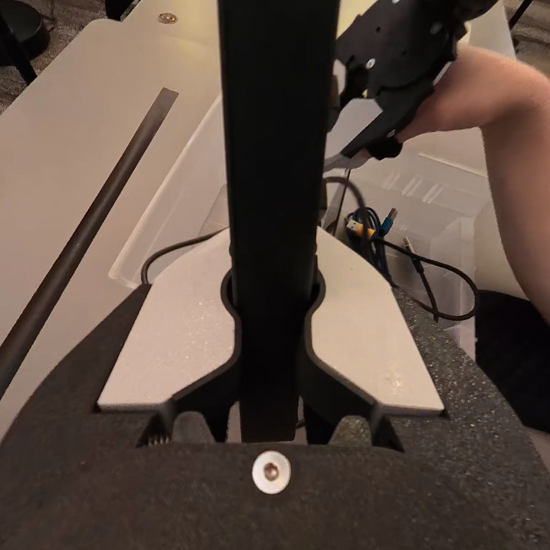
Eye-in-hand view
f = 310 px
Compute the depth of the long black hub at (271, 79) in camera coordinates. No need to be exact. Don't use digits.
Fifty-four millimetres
How far back from the lens is the forearm at (533, 201)? No need to be exact. Don't use digits.
Two hundred fifty-nine millimetres
Of point (24, 335) and point (144, 113), which has the smaller depth?
Point (24, 335)
Is point (469, 259) more remote from the camera than point (476, 120)? (yes/no)
Yes
Need the farther of point (95, 425) and point (352, 252) from the camera.
Point (352, 252)
Can you tell how far point (417, 368) is from the camera? No need to be exact. Don't use digits.
Seventy-two millimetres
